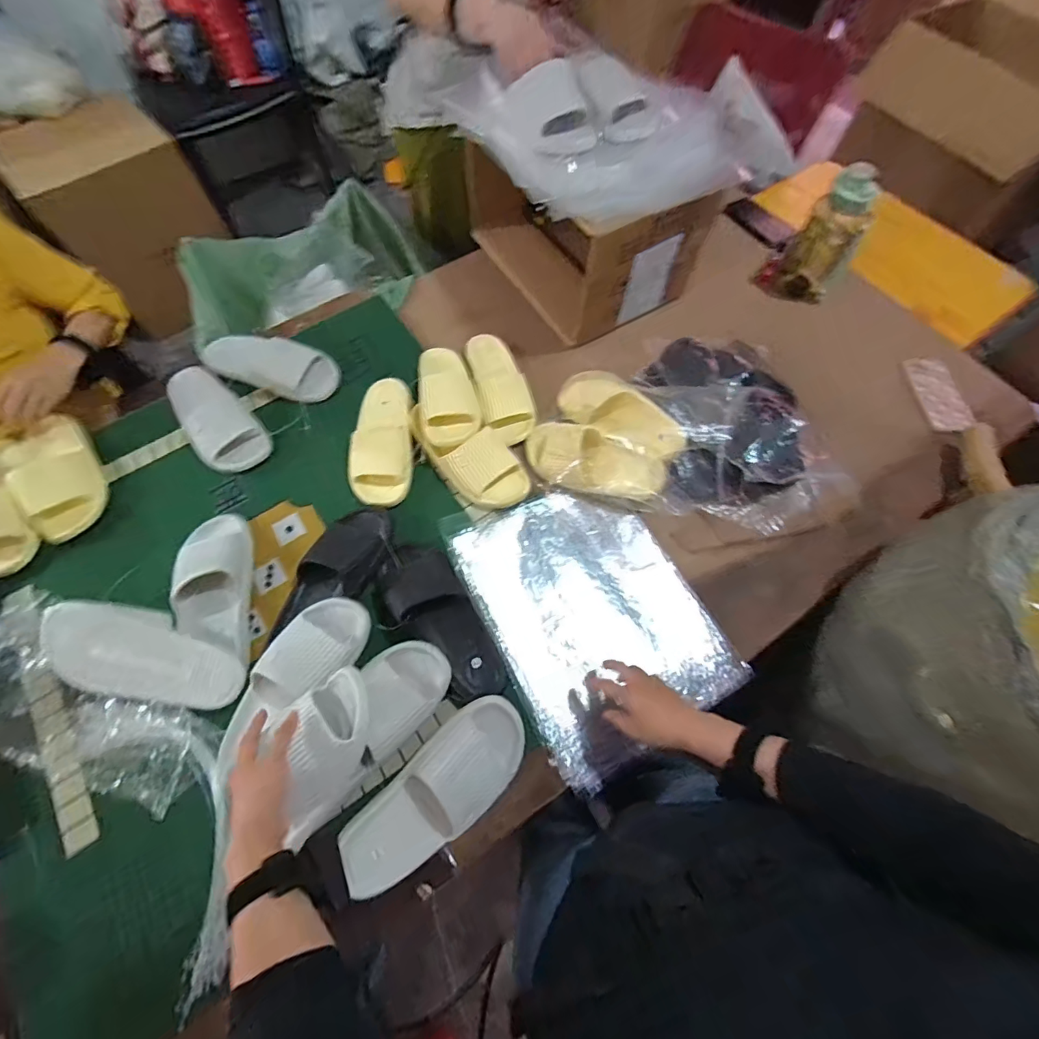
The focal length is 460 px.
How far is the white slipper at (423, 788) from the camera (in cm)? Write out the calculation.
Edges: (520, 716), (347, 890)
Actual span across the line of sight: about 30.1 cm
Apparent span = sqrt((520 - 347)^2 + (890 - 716)^2) = 245 px
Distance = focal length * actual span / apparent span = 460 * 30.1 / 245 = 56.5 cm
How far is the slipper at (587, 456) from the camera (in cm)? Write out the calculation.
Edges: (525, 444), (666, 481)
Actual span across the line of sight: about 23.9 cm
Apparent span = sqrt((666 - 525)^2 + (481 - 444)^2) = 146 px
Distance = focal length * actual span / apparent span = 460 * 23.9 / 146 = 75.3 cm
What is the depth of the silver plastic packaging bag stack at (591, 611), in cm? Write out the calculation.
Edges: (473, 523), (638, 755)
Actual span across the line of sight: about 41.9 cm
Apparent span = sqrt((638 - 473)^2 + (755 - 523)^2) = 285 px
Distance = focal length * actual span / apparent span = 460 * 41.9 / 285 = 67.6 cm
